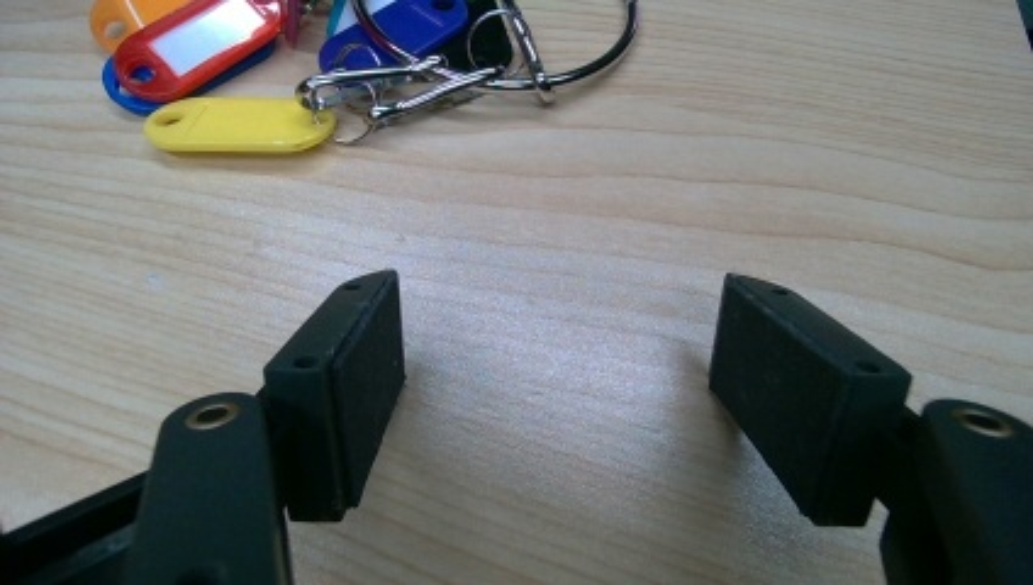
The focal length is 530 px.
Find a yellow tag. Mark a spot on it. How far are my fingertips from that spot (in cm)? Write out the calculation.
Where the fingertips would meet: pixel (557, 323), depth ≈ 11.2 cm
Yellow tag: pixel (203, 125), depth ≈ 13.3 cm
Forward = object depth - fingertip depth = 13.3 - 11.2 = 2.1 cm
Right of the fingertips ≈ -8.8 cm
Down from the fingertips ≈ -4.9 cm
Distance = √(forward² + right² + down²) = √(2.1² + (-8.8)² + (-4.9)²) = 10.3 cm
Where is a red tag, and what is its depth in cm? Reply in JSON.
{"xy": [203, 37], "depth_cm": 14.3}
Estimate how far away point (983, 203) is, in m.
0.13
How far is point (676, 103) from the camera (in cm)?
14.5
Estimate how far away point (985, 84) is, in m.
0.15
